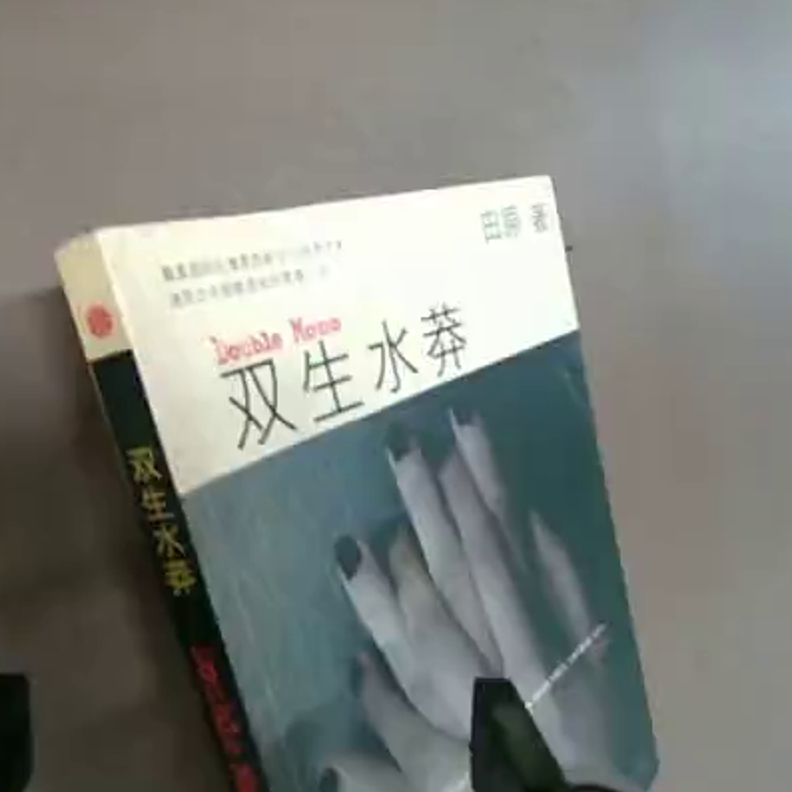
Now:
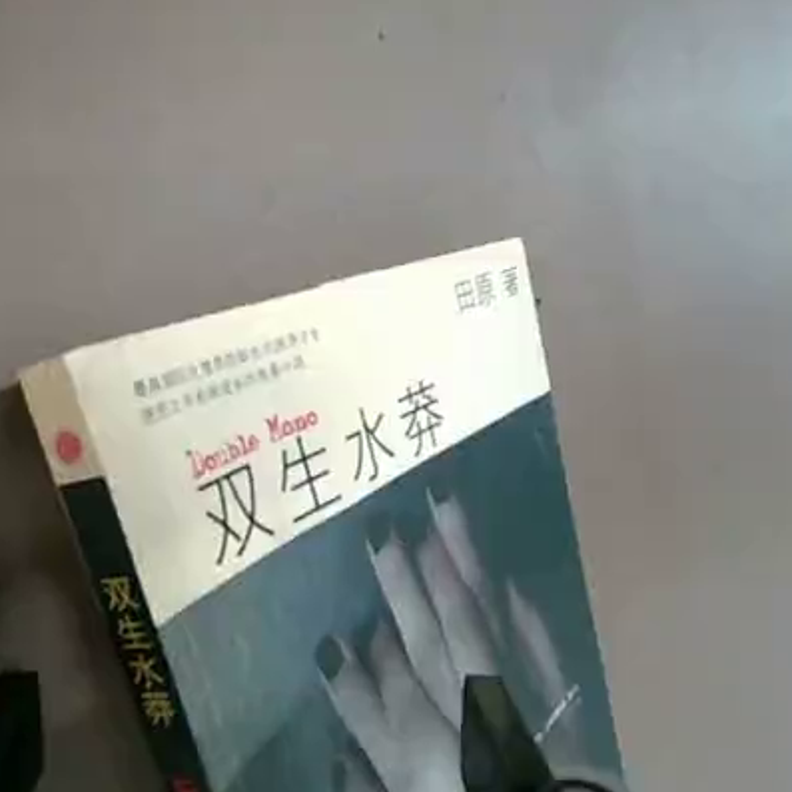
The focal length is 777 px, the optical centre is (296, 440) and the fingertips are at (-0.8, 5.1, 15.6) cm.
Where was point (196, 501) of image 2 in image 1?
[219, 386]
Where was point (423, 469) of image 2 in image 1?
[446, 389]
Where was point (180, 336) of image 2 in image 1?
[207, 230]
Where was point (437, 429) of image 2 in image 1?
[461, 353]
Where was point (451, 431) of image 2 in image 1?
[475, 356]
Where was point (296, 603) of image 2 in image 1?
[316, 497]
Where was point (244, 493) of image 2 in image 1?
[266, 386]
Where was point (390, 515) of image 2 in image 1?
[411, 429]
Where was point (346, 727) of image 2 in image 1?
[363, 625]
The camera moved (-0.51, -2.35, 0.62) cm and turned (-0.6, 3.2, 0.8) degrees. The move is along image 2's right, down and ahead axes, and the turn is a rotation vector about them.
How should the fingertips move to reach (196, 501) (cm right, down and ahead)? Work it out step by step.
In image 1: (219, 386)
Lens distortion: small
Without the rotation = (219, 386) rotated by (0.6, -3.2, -0.8) degrees = (174, 379)
Disparity in y = 379 - 501 = -122 px
Pixels from centre = 379 - 440 = -61 px
Depth = (focal length * move down - pixels from centre * move ahead) / disparity = (777 * (-2.35) - (-61) * 0.62) / (-122) = (-1825.95 - (-37.82)) / (-122) = -1788.13 / (-122) = 14.7 cm
Right of the camera = (x - centre x) * depth / focal length = (196 - 296) * 14.7 / 777 = -1.9 cm
Down from the camera = (y - centre y) * depth / focal length = (501 - 440) * 14.7 / 777 = 1.2 cm
Offset = (right, down, depth) - fingertips = (-1.9, 1.2, 14.7) - (-0.8, 5.1, 15.6) = (-1.1, -3.9, -0.9) cm
Between the fingers? no
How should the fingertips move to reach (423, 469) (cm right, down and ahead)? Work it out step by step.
In image 1: (446, 389)
Lens distortion: small
Without the rotation = (446, 389) rotated by (0.6, -3.2, -0.8) degrees = (401, 380)
Disparity in y = 380 - 469 = -89 px
Pixels from centre = 380 - 440 = -60 px
Depth = (focal length * move down - pixels from centre * move ahead) / disparity = (777 * (-2.35) - (-60) * 0.62) / (-89) = (-1825.95 - (-37.2)) / (-89) = -1788.75 / (-89) = 20.1 cm
Right of the camera = (x - centre x) * depth / focal length = (423 - 296) * 20.1 / 777 = 3.3 cm
Down from the camera = (y - centre y) * depth / focal length = (469 - 440) * 20.1 / 777 = 0.8 cm
Offset = (right, down, depth) - fingertips = (3.3, 0.8, 20.1) - (-0.8, 5.1, 15.6) = (4.1, -4.3, 4.5) cm
Between the fingers? no
